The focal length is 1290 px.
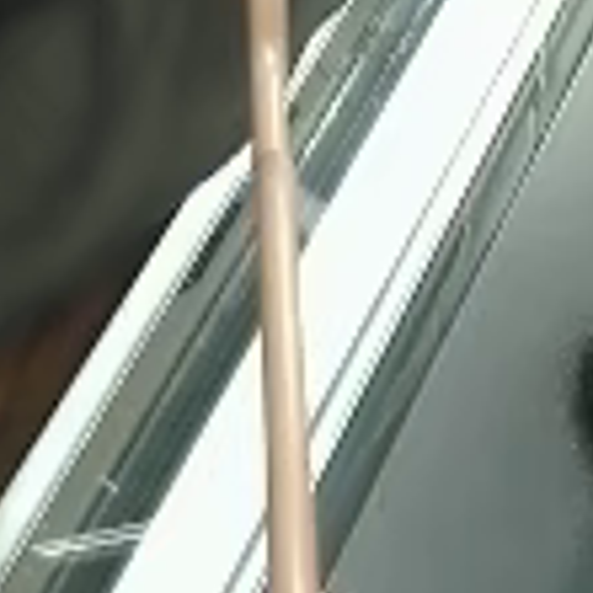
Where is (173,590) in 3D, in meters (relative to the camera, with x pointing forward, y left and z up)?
(0.345, 0.034, -0.080)

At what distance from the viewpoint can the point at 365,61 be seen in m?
0.454

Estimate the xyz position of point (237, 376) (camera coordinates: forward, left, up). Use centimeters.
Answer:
(37.3, 1.7, -2.3)

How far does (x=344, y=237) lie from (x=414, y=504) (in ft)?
0.294

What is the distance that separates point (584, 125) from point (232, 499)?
0.634ft

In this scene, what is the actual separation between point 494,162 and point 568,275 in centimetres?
4.6

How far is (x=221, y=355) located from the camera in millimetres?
385

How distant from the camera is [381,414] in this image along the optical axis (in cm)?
38.3

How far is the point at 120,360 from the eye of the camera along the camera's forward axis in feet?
1.228

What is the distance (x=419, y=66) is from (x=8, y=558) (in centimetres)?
22.4

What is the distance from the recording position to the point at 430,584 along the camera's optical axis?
37.2cm

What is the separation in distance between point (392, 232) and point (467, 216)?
2.8cm

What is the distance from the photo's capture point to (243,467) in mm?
362

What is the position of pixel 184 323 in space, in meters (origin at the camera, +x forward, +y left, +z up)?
(0.387, 0.034, -0.008)

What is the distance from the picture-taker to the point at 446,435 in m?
0.390

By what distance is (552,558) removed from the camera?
0.397 m

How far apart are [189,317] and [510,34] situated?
17.2 cm

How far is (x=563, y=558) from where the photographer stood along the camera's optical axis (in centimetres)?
39.9
